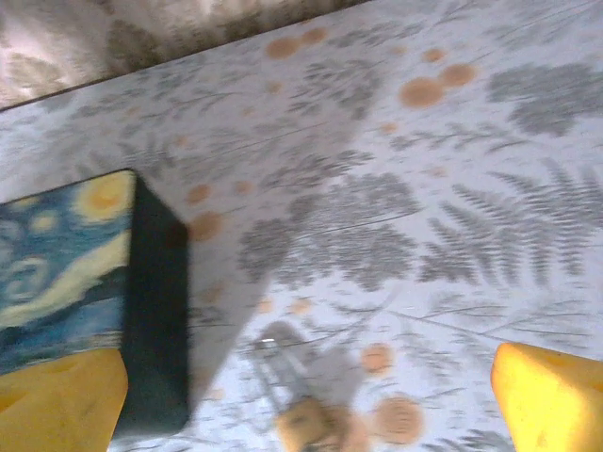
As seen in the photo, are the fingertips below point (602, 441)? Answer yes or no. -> No
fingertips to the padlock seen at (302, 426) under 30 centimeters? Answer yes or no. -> Yes
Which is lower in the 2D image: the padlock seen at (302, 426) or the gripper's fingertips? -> The padlock seen at (302, 426)
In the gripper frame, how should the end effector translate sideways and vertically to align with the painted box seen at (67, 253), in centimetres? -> left: 15.8; down: 4.8
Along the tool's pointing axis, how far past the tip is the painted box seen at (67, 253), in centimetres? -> 14.4
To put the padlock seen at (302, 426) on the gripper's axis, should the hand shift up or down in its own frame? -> down
